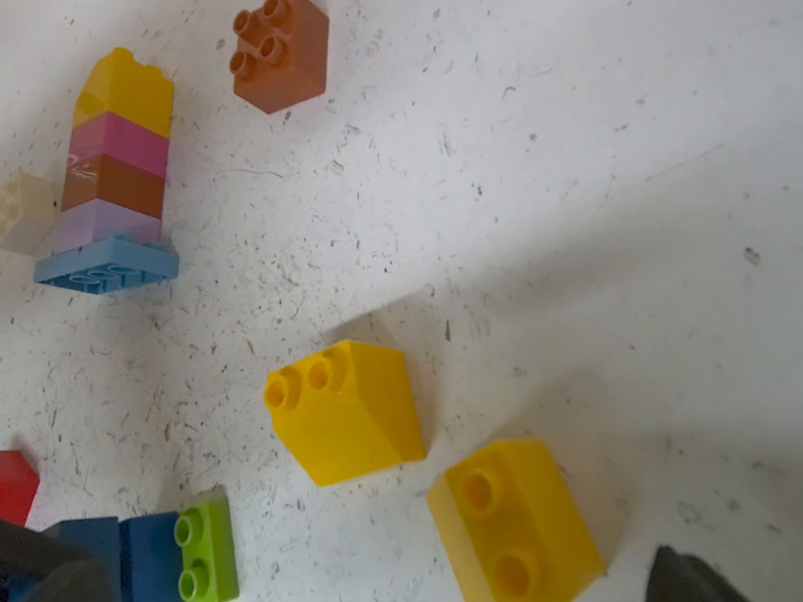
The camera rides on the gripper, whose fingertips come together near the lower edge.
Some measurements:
<question>How far left or right of the fingertips is the yellow lego brick @ <520, 546>? Give it in millimetres. Answer in a sentence.</question>
<answer>Relative to the jaws, the side-to-side position of the yellow lego brick @ <520, 546> is 31 mm right.</answer>
<question>How much does the wrist need to advance for the fingertips to be even with the yellow lego brick @ <520, 546>? Give it in millimetres. Answer in a sentence.</question>
<answer>For the fingertips to be even with the yellow lego brick @ <520, 546>, the arm must advance 21 mm.</answer>
